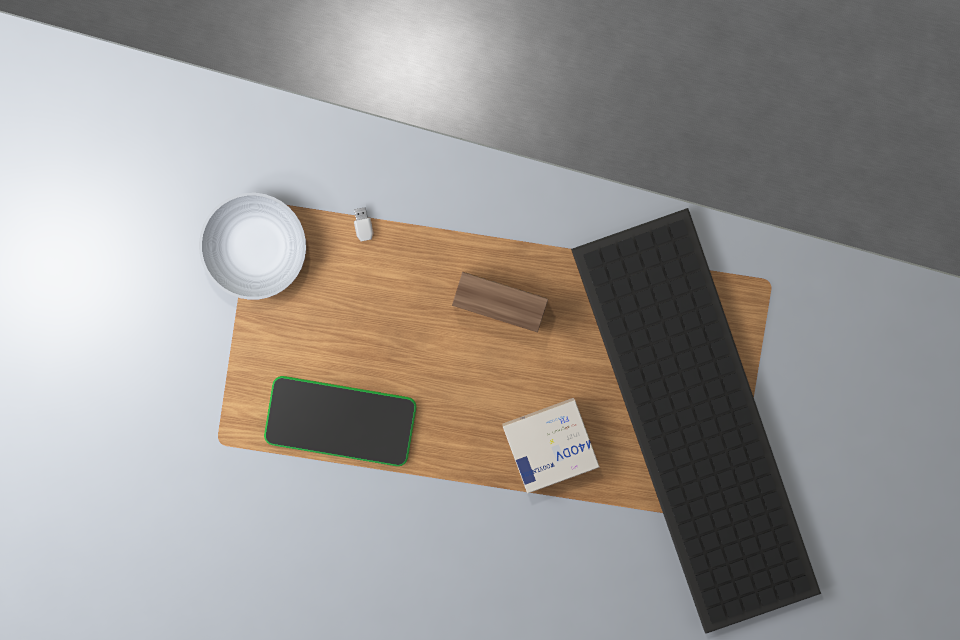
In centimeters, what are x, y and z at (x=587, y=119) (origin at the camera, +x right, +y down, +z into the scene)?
(16.5, -30.9, 221.7)

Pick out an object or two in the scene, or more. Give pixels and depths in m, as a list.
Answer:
- plug [363,225]: 1.517 m
- bowl [252,246]: 1.523 m

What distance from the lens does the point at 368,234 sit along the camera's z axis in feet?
4.98

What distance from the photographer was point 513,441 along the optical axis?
4.951ft

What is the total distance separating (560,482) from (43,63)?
705mm

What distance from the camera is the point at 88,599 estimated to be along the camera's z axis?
154.5 centimetres

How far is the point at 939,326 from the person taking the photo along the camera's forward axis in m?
1.53

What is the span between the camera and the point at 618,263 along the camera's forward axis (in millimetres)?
1511

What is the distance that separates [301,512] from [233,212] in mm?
327

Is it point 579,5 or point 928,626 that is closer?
point 928,626

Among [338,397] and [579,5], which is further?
[579,5]

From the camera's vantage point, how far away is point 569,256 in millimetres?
1528

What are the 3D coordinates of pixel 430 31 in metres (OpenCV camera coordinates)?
(-0.076, -0.443, 2.211)

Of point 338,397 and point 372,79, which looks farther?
point 372,79

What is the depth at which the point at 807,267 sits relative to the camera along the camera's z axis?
5.019 feet

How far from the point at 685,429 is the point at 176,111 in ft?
2.08

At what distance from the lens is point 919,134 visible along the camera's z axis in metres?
2.22

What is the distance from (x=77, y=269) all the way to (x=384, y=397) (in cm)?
35.3
